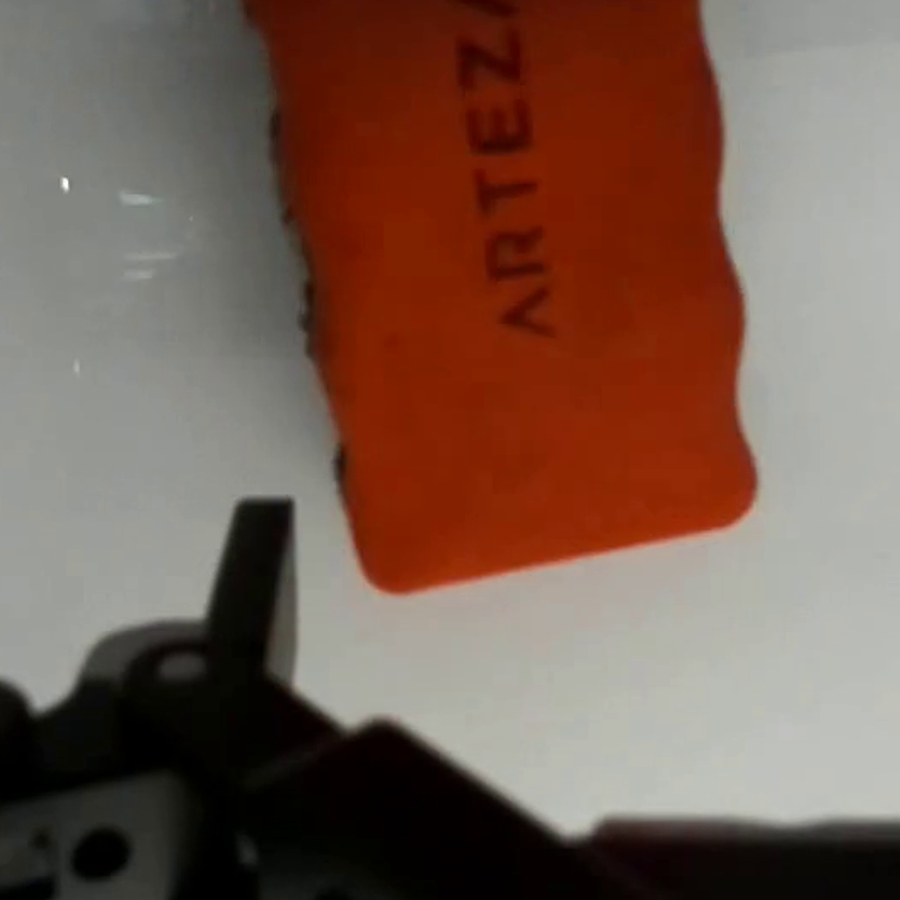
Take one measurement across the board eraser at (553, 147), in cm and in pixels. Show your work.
Real size ≈ 5.6 cm
Endpoints: (283, 192), (720, 120)
Size in pixels = √((720 - 283)² + (192 - 120)²) = 443 px
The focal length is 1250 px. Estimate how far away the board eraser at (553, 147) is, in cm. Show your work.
Depth = focal length × real size / size in pixels = 1250 × 5.6 / 443 = 15.8 cm
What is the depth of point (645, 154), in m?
0.16
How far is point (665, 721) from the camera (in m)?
0.23
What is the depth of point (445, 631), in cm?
22.3
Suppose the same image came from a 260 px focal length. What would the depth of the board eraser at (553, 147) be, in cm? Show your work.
Depth = focal length × real size / size in pixels = 260 × 5.6 / 443 = 3.3 cm
